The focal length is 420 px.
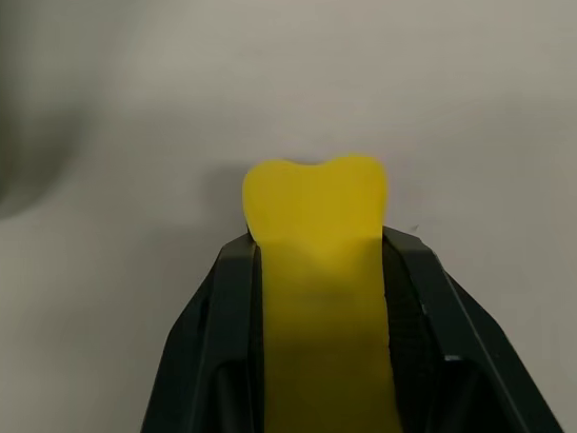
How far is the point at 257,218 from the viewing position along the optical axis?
0.294ft

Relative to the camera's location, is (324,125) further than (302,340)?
Yes

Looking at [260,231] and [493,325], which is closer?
[493,325]

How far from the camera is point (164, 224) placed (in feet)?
0.381

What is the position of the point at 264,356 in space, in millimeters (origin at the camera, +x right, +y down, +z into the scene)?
(-5, 27, 82)

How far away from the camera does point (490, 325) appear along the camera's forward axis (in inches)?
2.65

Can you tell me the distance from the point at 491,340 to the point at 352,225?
0.115ft

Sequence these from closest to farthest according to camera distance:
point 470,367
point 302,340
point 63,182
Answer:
point 470,367, point 302,340, point 63,182

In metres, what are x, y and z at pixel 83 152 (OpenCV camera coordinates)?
(-0.058, -0.018, 0.116)

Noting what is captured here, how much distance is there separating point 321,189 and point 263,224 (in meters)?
0.016

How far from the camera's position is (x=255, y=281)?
0.251ft

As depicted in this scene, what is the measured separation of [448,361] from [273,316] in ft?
0.112

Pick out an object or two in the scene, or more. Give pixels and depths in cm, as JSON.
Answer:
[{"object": "eraser", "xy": [315, 219], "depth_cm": 9.0}]

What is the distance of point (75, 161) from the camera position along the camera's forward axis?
115 mm

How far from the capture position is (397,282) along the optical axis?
0.080 meters

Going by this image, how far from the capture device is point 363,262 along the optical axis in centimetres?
8.7

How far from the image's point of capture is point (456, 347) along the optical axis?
63 millimetres
